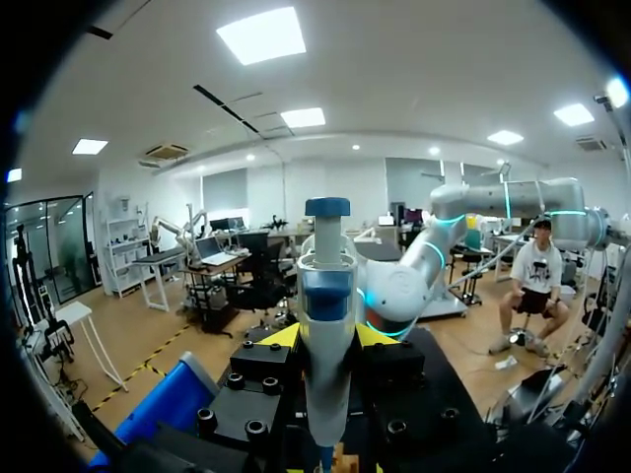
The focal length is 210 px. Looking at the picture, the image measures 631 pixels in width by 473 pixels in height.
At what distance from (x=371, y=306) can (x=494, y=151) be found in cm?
509.7

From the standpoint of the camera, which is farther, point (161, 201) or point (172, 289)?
point (161, 201)

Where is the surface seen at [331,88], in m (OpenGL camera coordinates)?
(0.069, 1.810, -1.890)

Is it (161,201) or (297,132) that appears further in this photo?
(161,201)

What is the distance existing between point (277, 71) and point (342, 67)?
0.630 meters

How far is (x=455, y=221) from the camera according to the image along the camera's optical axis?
519mm

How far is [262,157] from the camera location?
437.3cm

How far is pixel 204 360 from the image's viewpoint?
1450 millimetres

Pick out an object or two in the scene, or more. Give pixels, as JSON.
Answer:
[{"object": "pipette", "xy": [327, 325]}]

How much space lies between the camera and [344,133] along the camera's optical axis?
131.72 inches

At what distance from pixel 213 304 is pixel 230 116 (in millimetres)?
2502

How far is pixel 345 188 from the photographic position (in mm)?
5085

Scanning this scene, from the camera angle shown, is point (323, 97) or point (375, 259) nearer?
point (375, 259)

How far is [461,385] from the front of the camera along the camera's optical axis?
1.257 ft

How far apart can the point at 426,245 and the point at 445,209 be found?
16.3cm

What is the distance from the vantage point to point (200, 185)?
17.983 ft

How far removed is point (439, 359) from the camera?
517mm

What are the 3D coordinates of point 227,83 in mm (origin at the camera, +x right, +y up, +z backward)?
(-1005, 1670, -1470)
